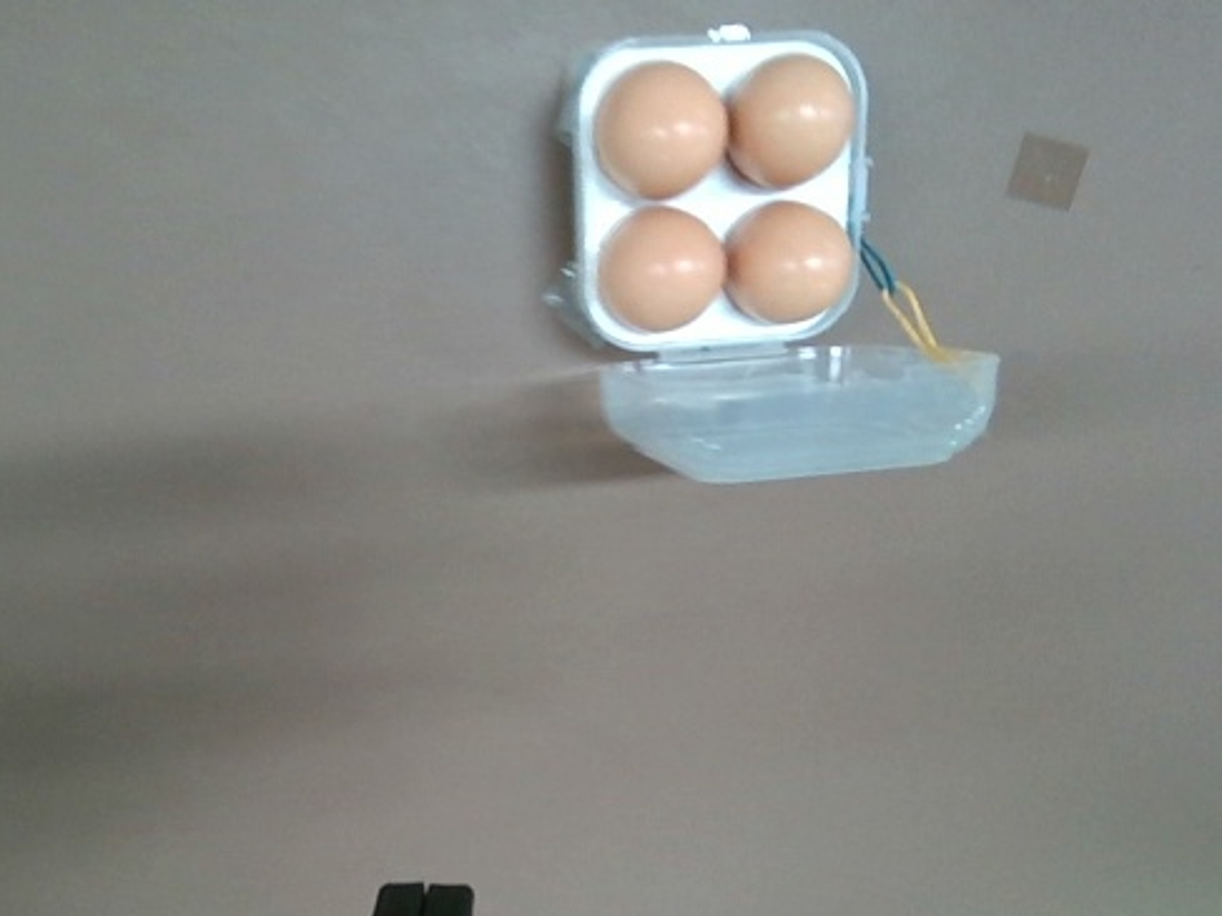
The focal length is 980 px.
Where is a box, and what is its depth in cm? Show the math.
Position in the image: (605, 289)
Edge pixels: (589, 341), (866, 210)
Size in the image = sqrt((866 - 589)^2 + (341 - 210)^2) = 306 px
Physical size: about 10.7 cm
Distance = focal length * physical size / size in the image = 980 * 10.7 / 306 = 34.3 cm
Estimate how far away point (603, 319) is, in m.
0.331
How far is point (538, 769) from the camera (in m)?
0.429
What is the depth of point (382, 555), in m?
0.388
